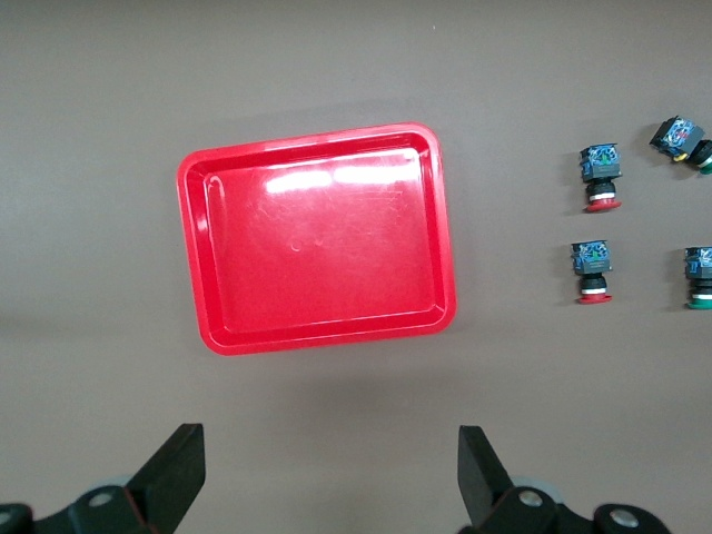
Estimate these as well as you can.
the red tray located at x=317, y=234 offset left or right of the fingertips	4.5cm left.
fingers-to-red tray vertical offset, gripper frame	7.6cm up.
